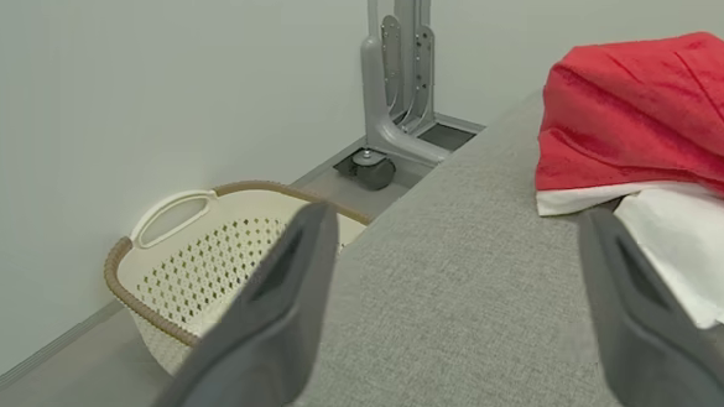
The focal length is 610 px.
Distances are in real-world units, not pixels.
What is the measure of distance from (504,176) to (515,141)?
4.1 centimetres

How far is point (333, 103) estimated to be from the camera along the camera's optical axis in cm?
93.6

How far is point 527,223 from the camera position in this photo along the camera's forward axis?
332 mm

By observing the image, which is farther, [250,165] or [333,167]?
[333,167]

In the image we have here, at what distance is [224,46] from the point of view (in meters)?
0.73

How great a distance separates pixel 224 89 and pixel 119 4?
16.8cm

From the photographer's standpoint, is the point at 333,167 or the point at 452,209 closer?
the point at 452,209

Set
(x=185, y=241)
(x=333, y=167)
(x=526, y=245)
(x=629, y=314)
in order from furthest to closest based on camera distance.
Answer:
(x=333, y=167), (x=185, y=241), (x=526, y=245), (x=629, y=314)

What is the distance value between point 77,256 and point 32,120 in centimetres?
15.7

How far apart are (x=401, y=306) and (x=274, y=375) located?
8.69 inches

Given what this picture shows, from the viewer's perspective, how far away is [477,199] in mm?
358

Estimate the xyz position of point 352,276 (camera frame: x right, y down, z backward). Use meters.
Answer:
(-0.005, 0.038, -0.324)

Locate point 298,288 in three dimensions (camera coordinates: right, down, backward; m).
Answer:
(-0.009, 0.012, -0.086)

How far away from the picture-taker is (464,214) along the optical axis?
34.9 centimetres

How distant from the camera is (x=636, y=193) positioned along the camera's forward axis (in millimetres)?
295

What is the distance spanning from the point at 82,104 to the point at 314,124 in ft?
1.19

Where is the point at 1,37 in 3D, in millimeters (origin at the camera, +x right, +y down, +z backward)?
(-300, -139, -537)

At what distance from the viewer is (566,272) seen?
0.970ft

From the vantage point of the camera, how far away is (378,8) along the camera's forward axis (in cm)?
93.6

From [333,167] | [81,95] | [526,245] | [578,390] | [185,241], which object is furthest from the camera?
[333,167]

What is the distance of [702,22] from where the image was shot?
29.10 inches

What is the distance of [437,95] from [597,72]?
0.77 metres
